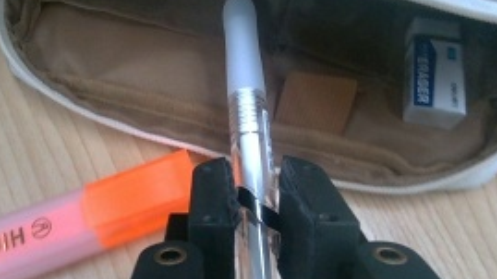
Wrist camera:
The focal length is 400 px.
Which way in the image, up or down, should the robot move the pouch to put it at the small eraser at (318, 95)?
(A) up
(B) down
B
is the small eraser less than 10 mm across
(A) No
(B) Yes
A
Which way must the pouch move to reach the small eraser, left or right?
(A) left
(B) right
B
